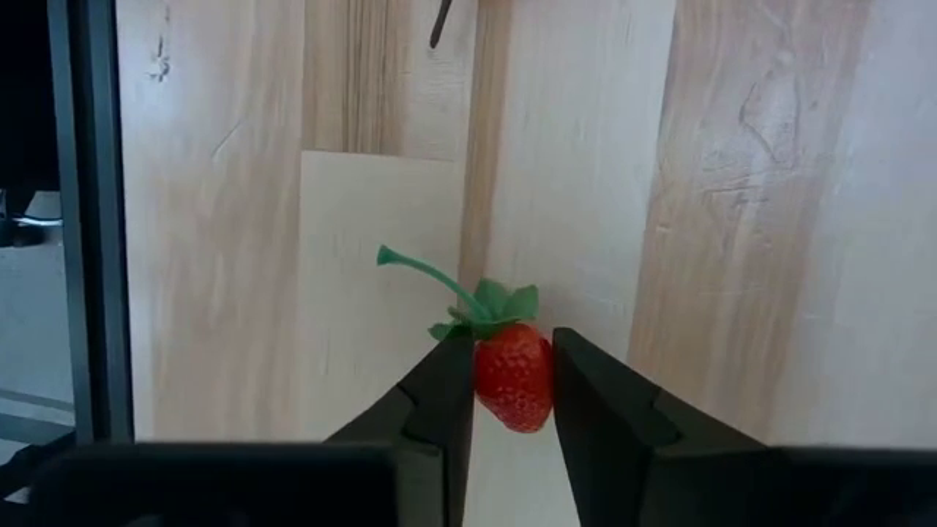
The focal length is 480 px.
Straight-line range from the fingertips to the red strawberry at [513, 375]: 10 mm.
